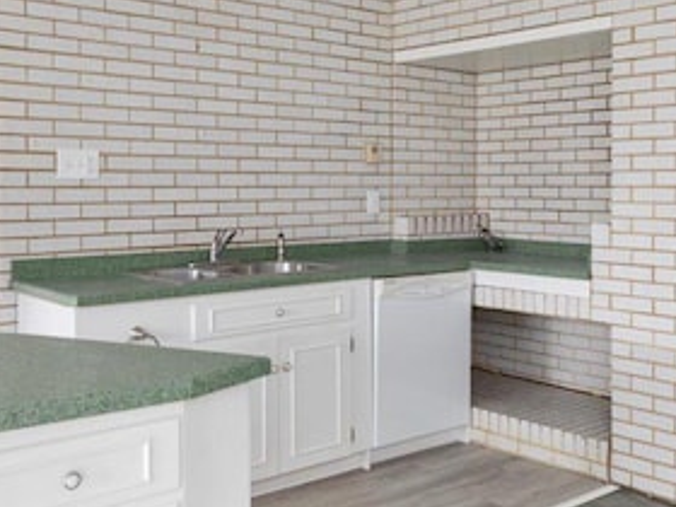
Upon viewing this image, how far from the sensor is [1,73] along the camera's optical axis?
362 centimetres

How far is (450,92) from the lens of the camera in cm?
503

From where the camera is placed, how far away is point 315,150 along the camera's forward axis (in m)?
4.53

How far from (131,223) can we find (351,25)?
1639 millimetres

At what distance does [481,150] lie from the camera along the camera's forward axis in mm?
5161

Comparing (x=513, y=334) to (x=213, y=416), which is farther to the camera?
(x=513, y=334)

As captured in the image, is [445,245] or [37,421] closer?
[37,421]

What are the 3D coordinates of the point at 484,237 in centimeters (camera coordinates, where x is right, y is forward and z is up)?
(89, 505, 10)

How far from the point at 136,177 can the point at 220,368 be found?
90.9 inches

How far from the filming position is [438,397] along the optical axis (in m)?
4.25

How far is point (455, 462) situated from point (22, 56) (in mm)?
2637

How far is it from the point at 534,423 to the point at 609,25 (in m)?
1.93

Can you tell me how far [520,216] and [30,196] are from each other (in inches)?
104

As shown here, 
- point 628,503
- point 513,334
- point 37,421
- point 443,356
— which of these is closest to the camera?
point 37,421

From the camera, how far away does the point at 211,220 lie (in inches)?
165

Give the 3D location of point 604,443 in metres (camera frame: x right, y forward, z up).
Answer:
(1.21, 3.77, -0.85)

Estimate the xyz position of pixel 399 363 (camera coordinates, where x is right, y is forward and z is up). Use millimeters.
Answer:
(306, 4098, -520)

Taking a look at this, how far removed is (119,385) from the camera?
1.72 metres

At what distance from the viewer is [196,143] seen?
413 cm

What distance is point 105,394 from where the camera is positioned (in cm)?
167

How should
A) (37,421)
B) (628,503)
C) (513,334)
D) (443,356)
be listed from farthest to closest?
(513,334), (443,356), (628,503), (37,421)

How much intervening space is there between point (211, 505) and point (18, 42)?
2.48 metres
